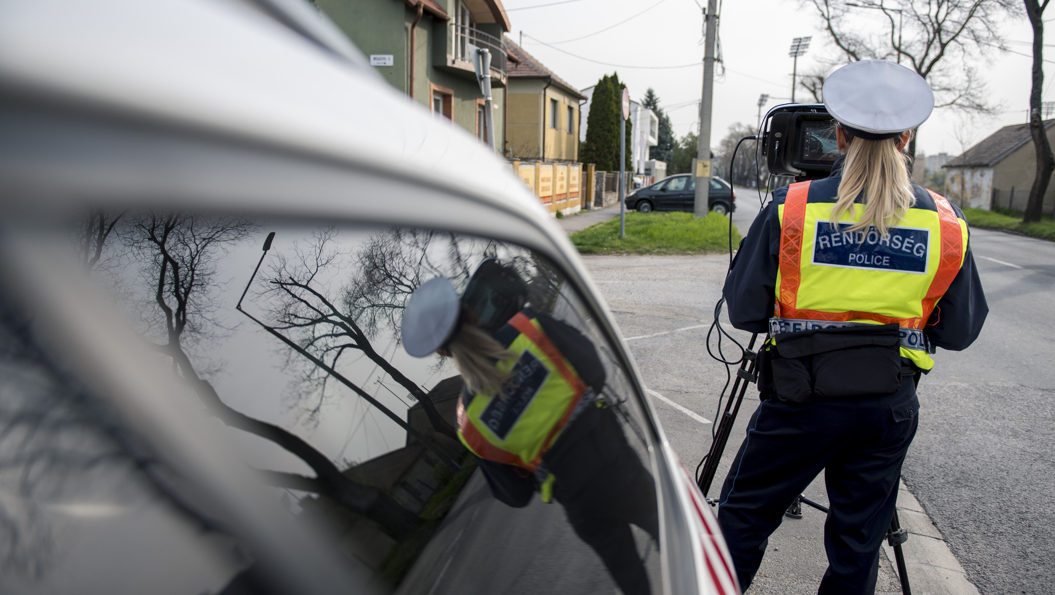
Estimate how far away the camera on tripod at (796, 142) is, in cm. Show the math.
Edge pixels: (761, 151), (841, 151)
True span ≈ 29.6 cm
Apparent span = 841 − 761 = 80 px
Focal length ≈ 680 px
Distance = focal length × true span ÷ apparent span = 680 × 29.6 ÷ 80 = 251.6 cm
